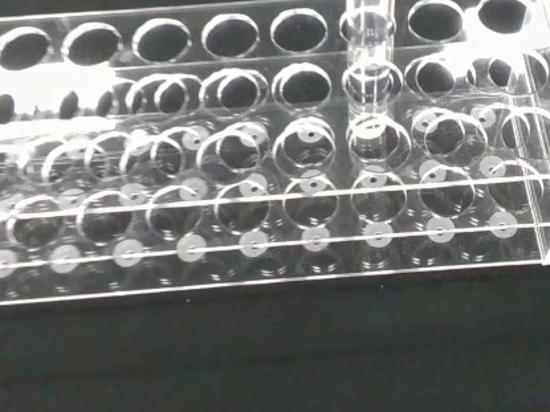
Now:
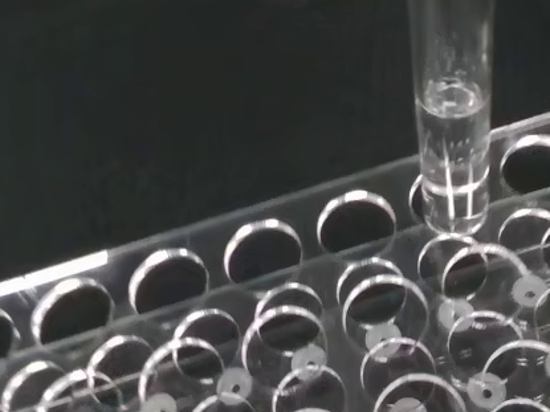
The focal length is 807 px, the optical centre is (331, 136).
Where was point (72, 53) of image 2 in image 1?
out of view
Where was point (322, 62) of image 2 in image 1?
out of view
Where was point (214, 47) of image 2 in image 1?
out of view
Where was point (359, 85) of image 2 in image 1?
out of view
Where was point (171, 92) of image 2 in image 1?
out of view
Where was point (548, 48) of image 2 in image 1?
out of view
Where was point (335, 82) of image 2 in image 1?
out of view
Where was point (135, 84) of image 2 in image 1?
out of view
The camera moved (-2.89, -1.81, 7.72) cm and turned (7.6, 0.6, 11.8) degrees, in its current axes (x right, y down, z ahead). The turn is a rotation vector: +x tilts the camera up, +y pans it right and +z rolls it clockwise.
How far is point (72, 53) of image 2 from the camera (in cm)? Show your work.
In image 1: out of view, so can't triangulate
Depth ≈ 36.4 cm
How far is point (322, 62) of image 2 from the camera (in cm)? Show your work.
In image 1: out of view, so can't triangulate
Depth ≈ 33.8 cm
